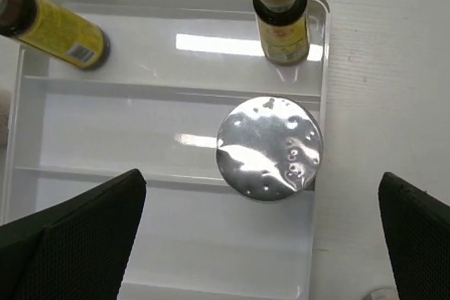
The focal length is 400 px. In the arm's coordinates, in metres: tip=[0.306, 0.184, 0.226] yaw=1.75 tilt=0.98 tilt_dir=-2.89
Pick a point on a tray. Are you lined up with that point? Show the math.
Tray: pixel (217, 250)
Where the gripper would land if it went straight down: (276, 179)
Offset right in the image ≈ -0.068 m
Offset up in the image ≈ -0.067 m
Image right, in the arm's axes = (cos(yaw), sin(yaw)) = (cos(1.75), sin(1.75)) = (-0.178, 0.984)
Image up, in the arm's axes = (-sin(yaw), cos(yaw)) = (-0.984, -0.178)
Move = offset right × image right + offset up × image up = -0.068 × (-0.178, 0.984) + (-0.067) × (-0.984, -0.178) = (0.078, -0.055) m
Goal = tip + move = (0.306, 0.184) + (0.078, -0.055) = (0.384, 0.129) m
Distance to move = √(0.078² + (-0.055)²) = 0.095 m
Lined up (within 0.02 m)? 0.095 ≥ 0.02, so no
